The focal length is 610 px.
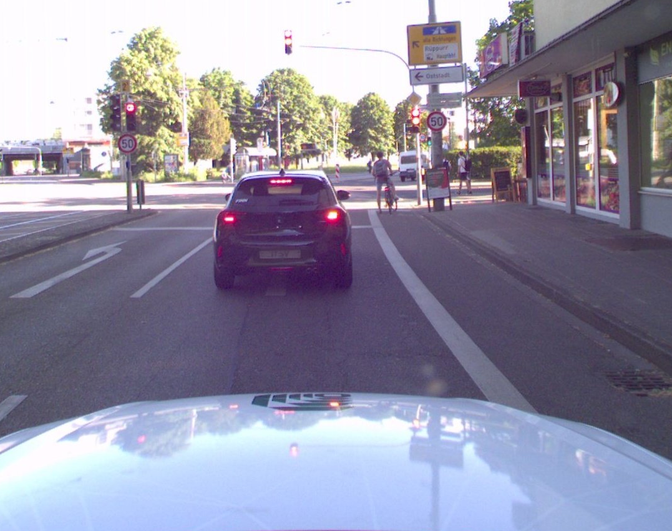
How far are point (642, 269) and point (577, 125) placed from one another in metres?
7.20

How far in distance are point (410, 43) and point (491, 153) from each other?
67.9 ft

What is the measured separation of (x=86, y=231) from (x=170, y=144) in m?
49.7

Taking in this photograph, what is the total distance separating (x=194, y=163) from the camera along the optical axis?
64.6 metres

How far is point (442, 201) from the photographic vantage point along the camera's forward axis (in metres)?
21.6

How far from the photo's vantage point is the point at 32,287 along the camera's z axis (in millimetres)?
7495

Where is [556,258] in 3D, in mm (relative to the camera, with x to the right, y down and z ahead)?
(2931, -141, 8469)

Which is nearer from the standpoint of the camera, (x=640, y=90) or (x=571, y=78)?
(x=640, y=90)

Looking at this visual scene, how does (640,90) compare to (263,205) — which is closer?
(263,205)

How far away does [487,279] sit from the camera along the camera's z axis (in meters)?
8.05

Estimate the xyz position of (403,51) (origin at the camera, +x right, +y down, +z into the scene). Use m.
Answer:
(1.94, -6.14, 17.01)

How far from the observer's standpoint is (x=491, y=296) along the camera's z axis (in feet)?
23.3

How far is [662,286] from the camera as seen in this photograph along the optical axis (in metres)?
6.68

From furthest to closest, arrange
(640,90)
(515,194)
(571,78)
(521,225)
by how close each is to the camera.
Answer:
(515,194) → (571,78) → (521,225) → (640,90)

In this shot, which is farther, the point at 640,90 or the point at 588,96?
the point at 588,96

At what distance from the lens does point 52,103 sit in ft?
185

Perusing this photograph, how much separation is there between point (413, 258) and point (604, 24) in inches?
172

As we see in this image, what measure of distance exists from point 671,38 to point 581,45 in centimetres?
138

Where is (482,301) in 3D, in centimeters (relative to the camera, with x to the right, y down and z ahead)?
(157, 34, 688)

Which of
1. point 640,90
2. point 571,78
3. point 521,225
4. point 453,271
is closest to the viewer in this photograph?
point 453,271

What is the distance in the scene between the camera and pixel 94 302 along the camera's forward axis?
6.69m

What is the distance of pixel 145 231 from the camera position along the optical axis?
13621mm

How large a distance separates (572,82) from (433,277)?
26.1 ft
